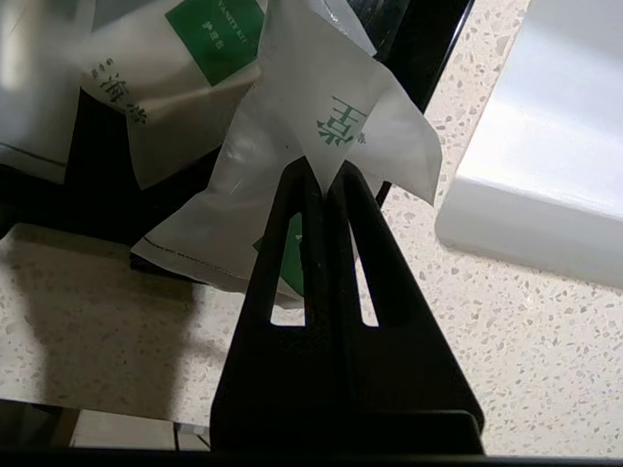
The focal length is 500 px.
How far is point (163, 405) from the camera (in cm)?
25.1
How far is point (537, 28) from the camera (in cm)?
35.3
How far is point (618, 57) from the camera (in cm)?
37.1
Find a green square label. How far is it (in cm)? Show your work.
Position in the image: (218, 18)
Edges: (188, 49), (257, 4)
Span in the image = √((257 - 188)² + (49 - 4)²) = 82 px
Physical span ≈ 2.8 cm
Depth = focal length × physical span / span in the image = 500 × 2.8 / 82 = 17.1 cm
